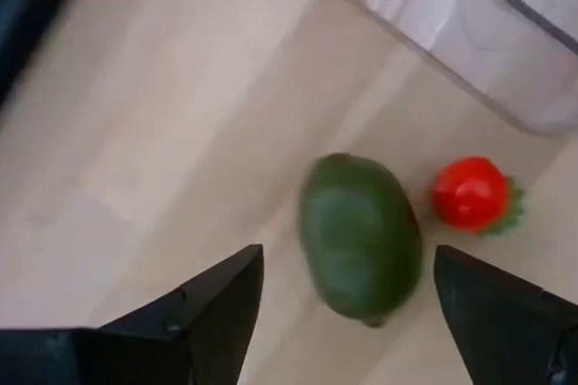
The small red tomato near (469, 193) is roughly 3.2 cm across.
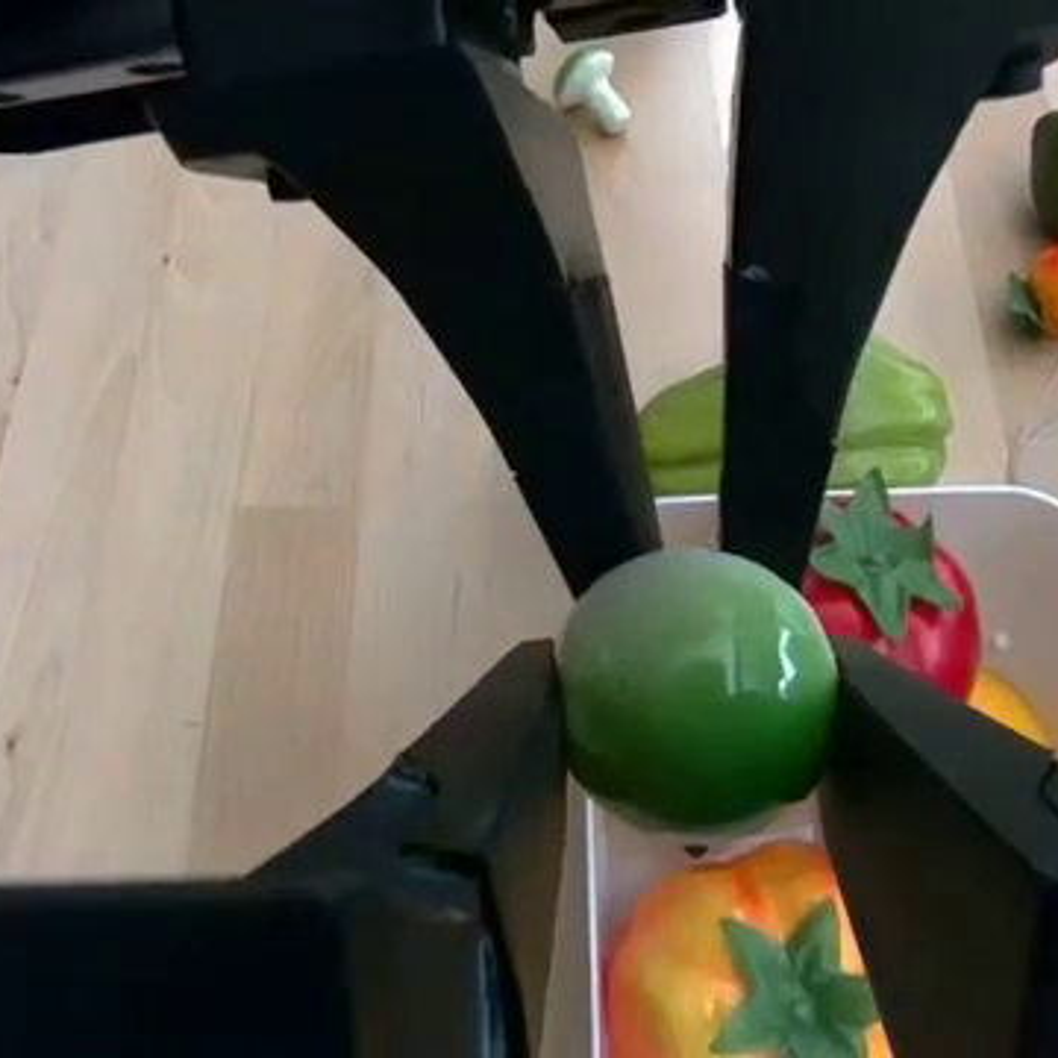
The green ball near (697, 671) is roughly 2.7 cm across.
